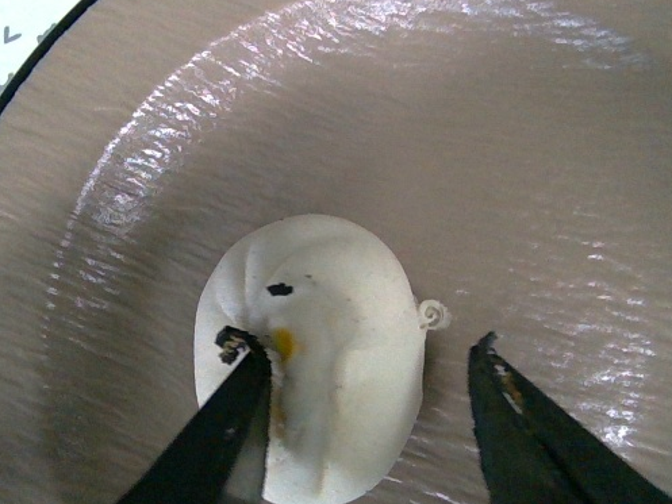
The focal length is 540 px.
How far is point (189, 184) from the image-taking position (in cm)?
14.2

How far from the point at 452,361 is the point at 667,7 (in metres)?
0.085

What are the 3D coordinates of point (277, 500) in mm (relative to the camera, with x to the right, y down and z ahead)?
(-10, 44, 95)

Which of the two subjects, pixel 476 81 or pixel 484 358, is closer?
pixel 484 358

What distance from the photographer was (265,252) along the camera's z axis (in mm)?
103

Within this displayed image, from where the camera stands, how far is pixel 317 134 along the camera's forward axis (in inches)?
5.39

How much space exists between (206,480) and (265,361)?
0.023m

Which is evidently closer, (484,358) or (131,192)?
(484,358)

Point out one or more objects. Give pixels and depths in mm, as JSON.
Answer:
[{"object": "small white pleated bun", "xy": [329, 311], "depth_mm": 94}]

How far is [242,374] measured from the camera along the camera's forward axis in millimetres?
82

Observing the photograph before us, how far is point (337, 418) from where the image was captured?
0.092 meters

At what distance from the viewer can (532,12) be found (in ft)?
0.406

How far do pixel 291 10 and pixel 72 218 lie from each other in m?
0.079

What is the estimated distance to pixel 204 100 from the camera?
0.470 ft

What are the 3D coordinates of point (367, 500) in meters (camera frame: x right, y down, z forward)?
(0.006, 0.051, 0.111)

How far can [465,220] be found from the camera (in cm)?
12.2

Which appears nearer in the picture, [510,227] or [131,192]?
[510,227]

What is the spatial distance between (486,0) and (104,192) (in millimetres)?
107
